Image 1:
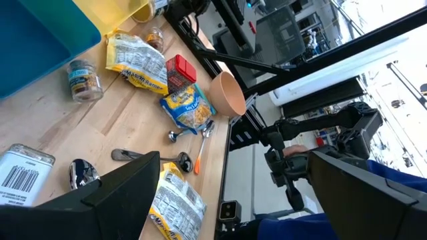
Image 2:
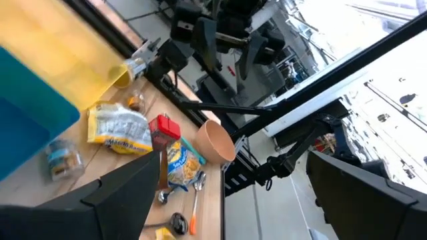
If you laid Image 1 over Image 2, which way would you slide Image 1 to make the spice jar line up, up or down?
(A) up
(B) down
B
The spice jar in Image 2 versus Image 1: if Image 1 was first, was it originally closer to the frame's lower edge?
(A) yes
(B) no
B
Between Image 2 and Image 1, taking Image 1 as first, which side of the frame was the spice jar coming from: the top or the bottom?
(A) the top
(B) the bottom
A
